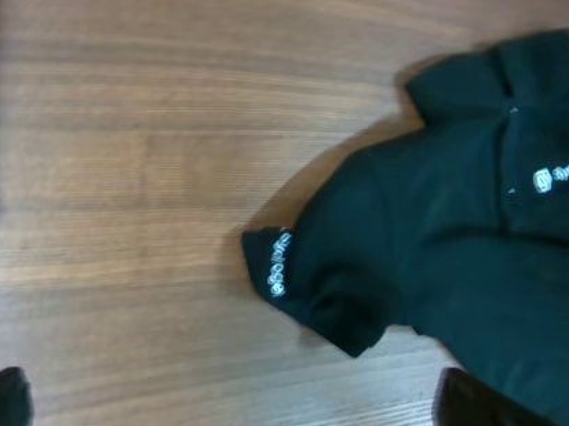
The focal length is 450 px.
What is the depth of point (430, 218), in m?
0.396
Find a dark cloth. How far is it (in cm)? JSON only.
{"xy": [481, 235], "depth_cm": 42.1}
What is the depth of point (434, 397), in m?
0.414
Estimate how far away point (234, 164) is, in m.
0.330
